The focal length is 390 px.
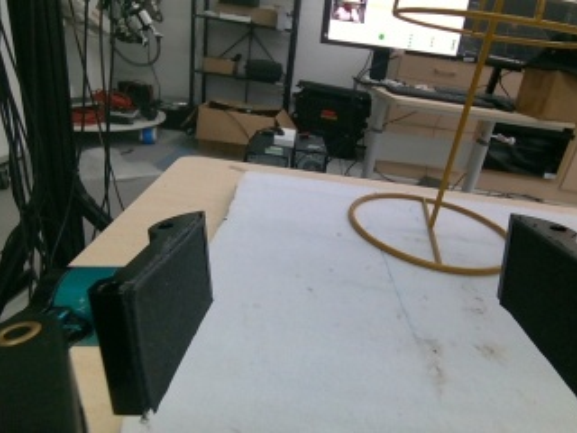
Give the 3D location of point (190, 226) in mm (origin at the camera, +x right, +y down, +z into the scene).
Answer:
(-22, 2, 89)

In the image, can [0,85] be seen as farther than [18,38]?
No

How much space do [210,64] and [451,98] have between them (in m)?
2.006

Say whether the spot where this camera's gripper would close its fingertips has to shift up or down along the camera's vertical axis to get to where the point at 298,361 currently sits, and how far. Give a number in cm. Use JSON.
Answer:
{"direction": "down", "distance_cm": 7.0}

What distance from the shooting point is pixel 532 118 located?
1.497 meters

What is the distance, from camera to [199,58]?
10.665 feet

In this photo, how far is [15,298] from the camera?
1.116 meters

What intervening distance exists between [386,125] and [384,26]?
1.068 m

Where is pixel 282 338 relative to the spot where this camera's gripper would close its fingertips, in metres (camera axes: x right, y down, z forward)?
(-0.021, 0.062, 0.111)

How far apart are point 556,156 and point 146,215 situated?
3.112 meters

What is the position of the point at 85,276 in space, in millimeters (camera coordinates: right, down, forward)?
(-38, 11, 77)

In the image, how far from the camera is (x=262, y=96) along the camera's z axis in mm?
3267

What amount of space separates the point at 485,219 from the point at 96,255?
0.370 meters

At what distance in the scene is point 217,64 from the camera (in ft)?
9.867

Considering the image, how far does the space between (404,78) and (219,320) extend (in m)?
2.647

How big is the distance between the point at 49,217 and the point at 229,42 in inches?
102.54

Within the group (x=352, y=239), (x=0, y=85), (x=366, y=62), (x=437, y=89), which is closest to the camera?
(x=352, y=239)

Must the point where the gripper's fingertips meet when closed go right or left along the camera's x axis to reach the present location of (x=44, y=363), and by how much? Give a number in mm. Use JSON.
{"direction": "left", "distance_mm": 50}

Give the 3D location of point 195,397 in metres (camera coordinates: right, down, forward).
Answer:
(-0.042, 0.083, 0.183)

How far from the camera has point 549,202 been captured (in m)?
2.793

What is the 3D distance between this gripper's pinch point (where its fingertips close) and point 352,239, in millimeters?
234

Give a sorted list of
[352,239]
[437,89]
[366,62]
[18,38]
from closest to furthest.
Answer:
[352,239]
[18,38]
[437,89]
[366,62]

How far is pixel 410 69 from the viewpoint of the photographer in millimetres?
2526

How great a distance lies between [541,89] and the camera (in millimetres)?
1472

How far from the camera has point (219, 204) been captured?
0.418 meters

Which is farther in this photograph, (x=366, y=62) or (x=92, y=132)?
(x=366, y=62)

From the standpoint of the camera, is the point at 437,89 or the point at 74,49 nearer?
the point at 437,89
